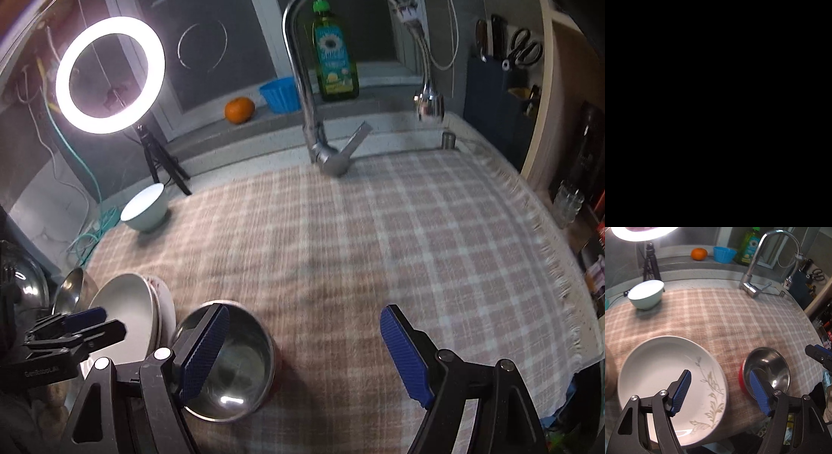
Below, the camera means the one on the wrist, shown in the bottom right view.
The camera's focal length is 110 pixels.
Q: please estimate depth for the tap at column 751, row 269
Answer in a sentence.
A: The range from the camera to the tap at column 751, row 269 is 31.3 cm.
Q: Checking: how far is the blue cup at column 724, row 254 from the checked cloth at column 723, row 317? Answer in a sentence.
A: The real-world distance between the blue cup at column 724, row 254 and the checked cloth at column 723, row 317 is approximately 32.1 cm.
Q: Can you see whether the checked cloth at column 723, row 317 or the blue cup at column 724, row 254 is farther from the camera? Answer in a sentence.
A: For the checked cloth at column 723, row 317 versus the blue cup at column 724, row 254, the deeper object is the blue cup.
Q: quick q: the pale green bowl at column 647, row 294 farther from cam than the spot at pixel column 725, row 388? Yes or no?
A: Yes
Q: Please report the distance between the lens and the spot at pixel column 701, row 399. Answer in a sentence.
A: The camera is separated from the spot at pixel column 701, row 399 by 15.9 cm.
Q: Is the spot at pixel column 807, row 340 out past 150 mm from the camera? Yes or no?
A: Yes
